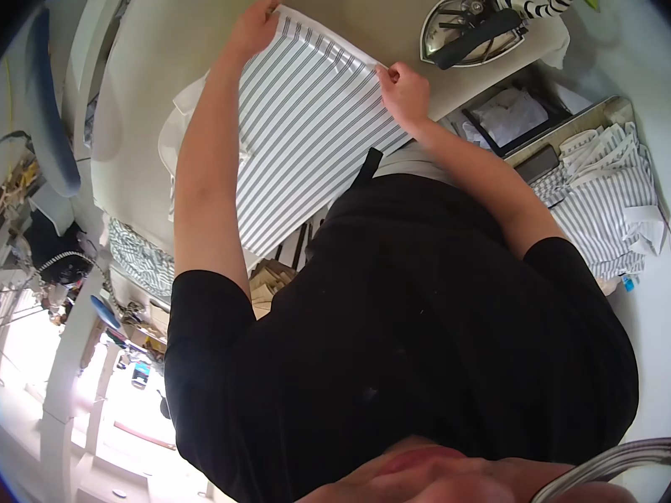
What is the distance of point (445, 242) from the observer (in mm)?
394

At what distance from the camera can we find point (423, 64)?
355mm

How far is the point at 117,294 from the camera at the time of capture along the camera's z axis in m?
1.427

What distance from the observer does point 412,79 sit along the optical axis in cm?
35.1

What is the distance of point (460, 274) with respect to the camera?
40.9cm

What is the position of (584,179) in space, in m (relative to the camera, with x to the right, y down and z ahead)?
(0.658, -0.200, 0.427)

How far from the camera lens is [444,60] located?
0.285 m

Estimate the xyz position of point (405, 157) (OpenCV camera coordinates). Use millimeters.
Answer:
(140, -191, 490)

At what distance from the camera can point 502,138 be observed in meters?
0.875

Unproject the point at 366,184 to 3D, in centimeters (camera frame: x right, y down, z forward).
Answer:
(4.8, -10.3, 39.3)

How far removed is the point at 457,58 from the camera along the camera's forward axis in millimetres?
276

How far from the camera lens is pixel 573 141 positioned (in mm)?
423
